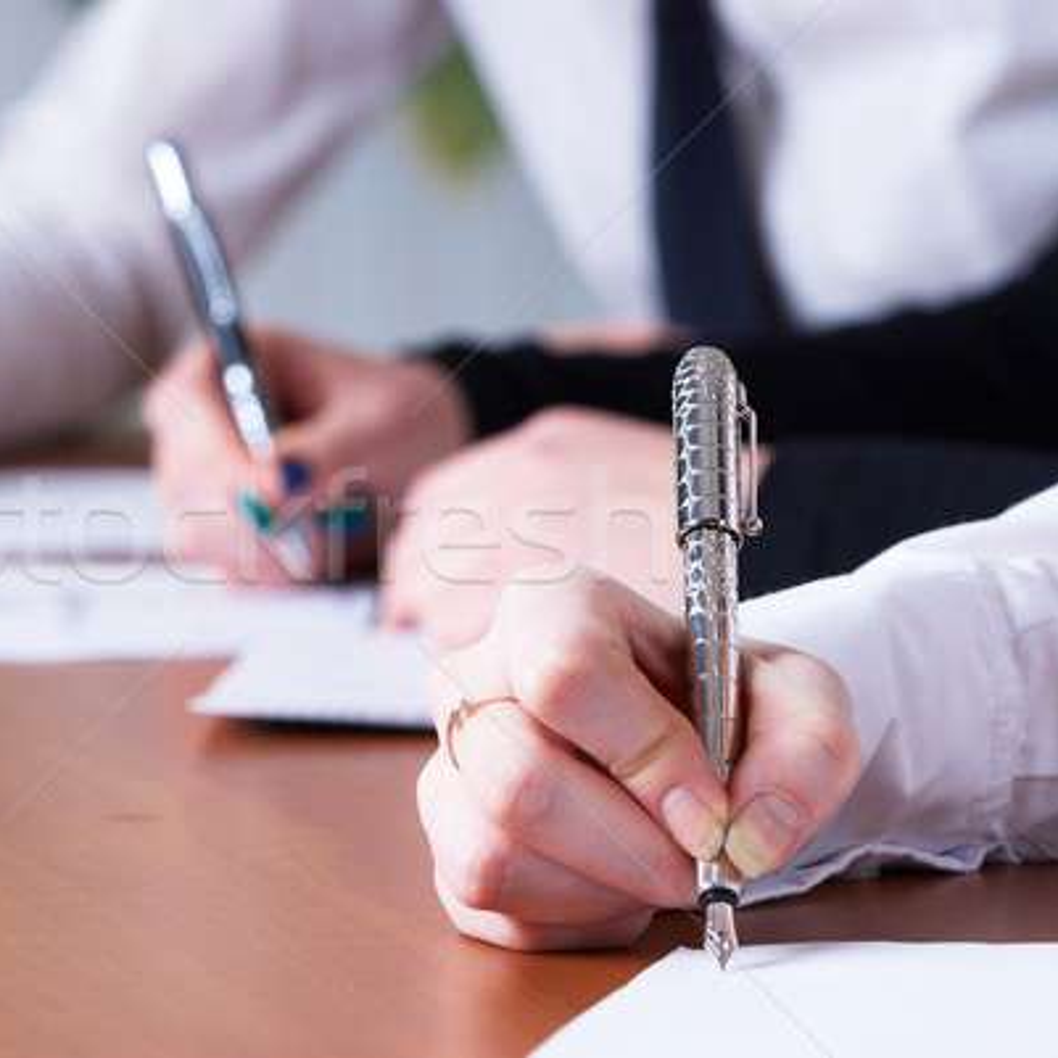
> Tell me how long the silver pen at (716, 584) is, end to end. (Unit: inches) Leave out the unit.
5.5
> Tell me how long the silver pen clip at (750, 468) is, end to end. (Unit: inches) Leave out the unit.
1.3
> Before the grasp: does the shirt cuff at (908, 713) fit within a 1.4 inches grip aperture? Write 1 for yes and 0 for no.
0
